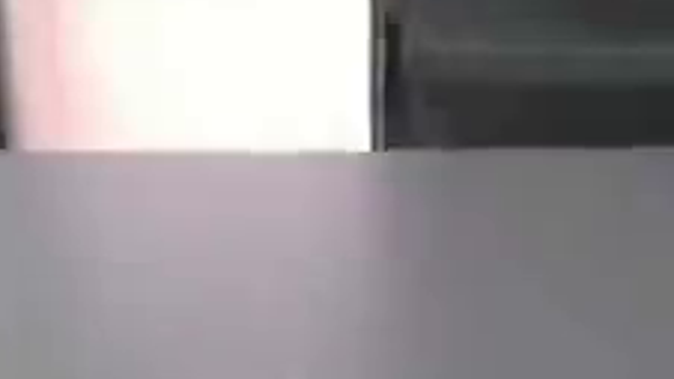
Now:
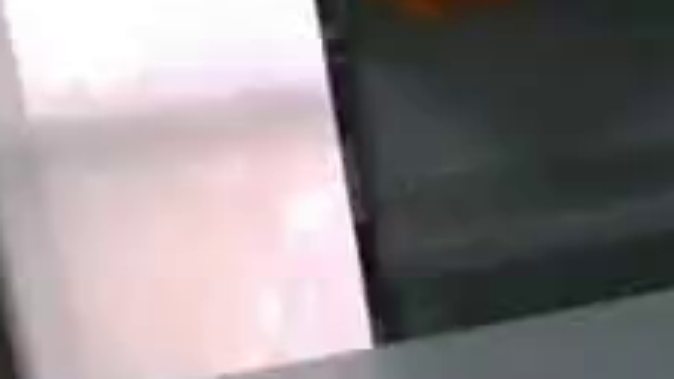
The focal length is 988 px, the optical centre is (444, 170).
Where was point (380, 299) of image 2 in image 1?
[392, 97]
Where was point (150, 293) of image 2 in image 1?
[147, 47]
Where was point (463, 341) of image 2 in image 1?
[507, 162]
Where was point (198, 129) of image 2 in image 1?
out of view
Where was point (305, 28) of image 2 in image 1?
out of view
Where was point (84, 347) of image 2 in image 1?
[73, 90]
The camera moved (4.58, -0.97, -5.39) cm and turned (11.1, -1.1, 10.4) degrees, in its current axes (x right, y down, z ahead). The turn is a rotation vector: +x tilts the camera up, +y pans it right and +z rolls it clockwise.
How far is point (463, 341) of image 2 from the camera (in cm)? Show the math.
Same point in image 1: (507, 162)
Lens distortion: small
Corrected for the turn = (507, 162) rotated by (-11.1, 1.1, -10.4) degrees = (542, 341)
Disparity in x = 542 - 463 = 79 px
Pixels from centre = 542 - 444 = 98 px
Depth = (focal length * move right - pixels from centre * move ahead) / disparity = (988 * 4.58 - 98 * (-5.39)) / 79 = (4525.04 - (-528.22)) / 79 = 5053.26 / 79 = 64.0 cm
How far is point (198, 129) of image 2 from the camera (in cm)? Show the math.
Same point in image 1: out of view, so can't triangulate
Depth by eye: about 172.8 cm
